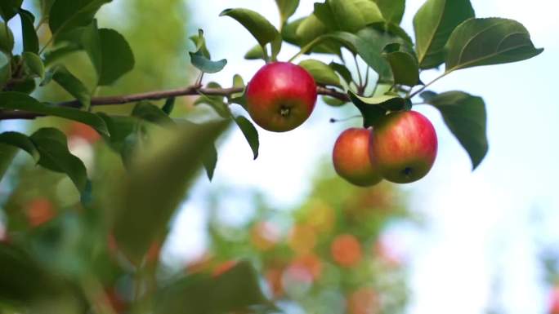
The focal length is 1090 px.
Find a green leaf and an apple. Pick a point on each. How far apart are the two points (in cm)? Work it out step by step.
Green leaf: at (170, 189), depth ≈ 54.5 cm
Apple: at (404, 146), depth ≈ 98.8 cm
Gap across the image ≈ 17.0 cm
Depth gap = 98.8 − 54.5 = 44.3 cm
Straight-line distance = √(gap across the image² + depth gap²) = √(17.0² + 44.3²) = 47.4 cm
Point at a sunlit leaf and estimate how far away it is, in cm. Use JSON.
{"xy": [489, 43], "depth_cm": 99.6}
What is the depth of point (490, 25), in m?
0.983
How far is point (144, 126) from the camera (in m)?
1.025
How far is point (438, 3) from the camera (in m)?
1.035
